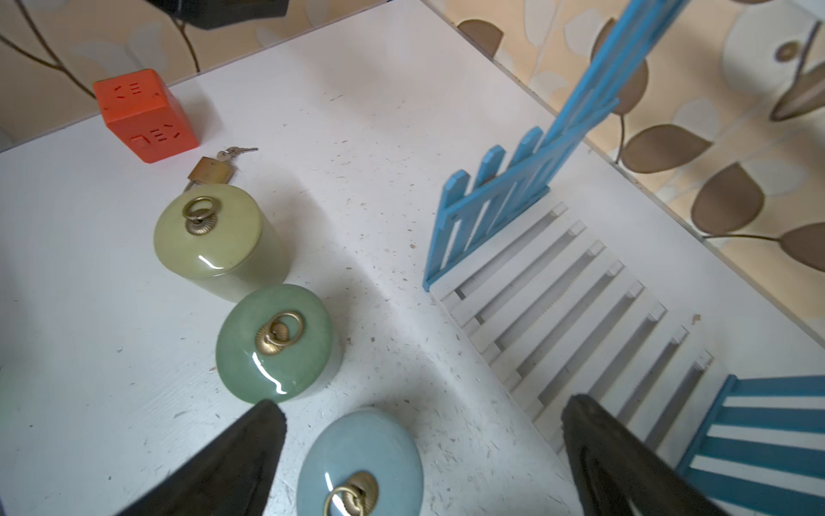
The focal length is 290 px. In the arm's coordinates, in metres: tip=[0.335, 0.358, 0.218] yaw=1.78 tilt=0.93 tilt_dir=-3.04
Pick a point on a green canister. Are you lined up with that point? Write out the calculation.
Green canister: pixel (219, 246)
Where the gripper would land if it went straight down: (392, 410)
Gap right in the image ≈ -0.146 m
Gap up in the image ≈ 0.108 m
Image right, in the arm's axes = (cos(yaw), sin(yaw)) = (cos(1.78), sin(1.78)) = (-0.208, 0.978)
Image up, in the arm's axes = (-sin(yaw), cos(yaw)) = (-0.978, -0.208)
Move = gap right · image right + gap up · image up = -0.146 · (-0.208, 0.978) + 0.108 · (-0.978, -0.208) = (-0.075, -0.165) m
New position = tip + move = (0.335, 0.358) + (-0.075, -0.165) = (0.260, 0.193) m
Length of the move = √((-0.075)² + (-0.165)²) = 0.181 m
Lined up (within 0.02 m)? 0.181 ≥ 0.02, so no
